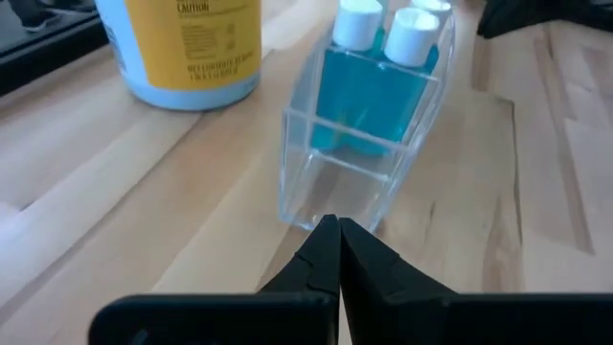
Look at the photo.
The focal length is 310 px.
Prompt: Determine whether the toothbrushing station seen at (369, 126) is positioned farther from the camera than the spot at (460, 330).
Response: Yes.

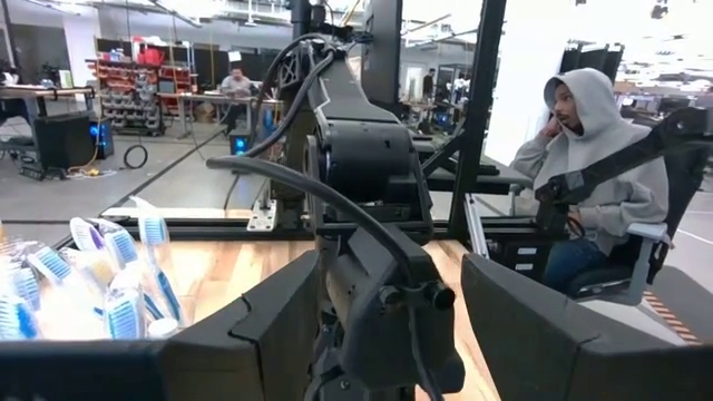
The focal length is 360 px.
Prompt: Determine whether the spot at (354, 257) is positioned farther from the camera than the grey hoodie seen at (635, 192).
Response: No.

